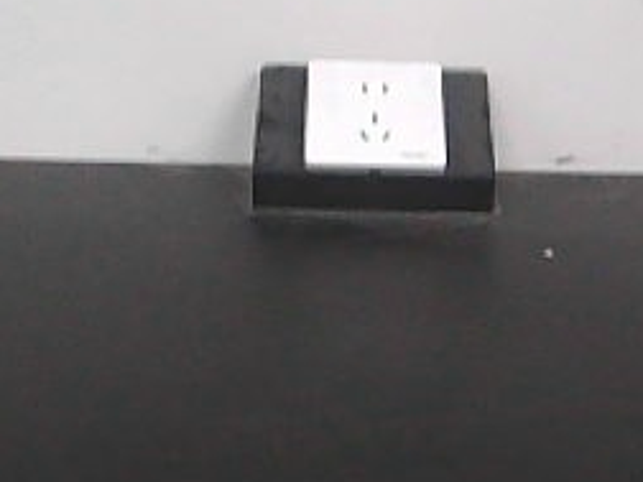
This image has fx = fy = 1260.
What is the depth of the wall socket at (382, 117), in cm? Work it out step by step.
True size: about 8.5 cm
Edge pixels: (304, 117), (442, 117)
Size in the image = 442 - 304 = 138 px
Distance from the camera = focal length * true size / size in the image = 1260 * 8.5 / 138 = 77.6 cm
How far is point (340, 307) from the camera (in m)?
0.631
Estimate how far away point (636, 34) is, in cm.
81.8
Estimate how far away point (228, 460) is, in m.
0.492
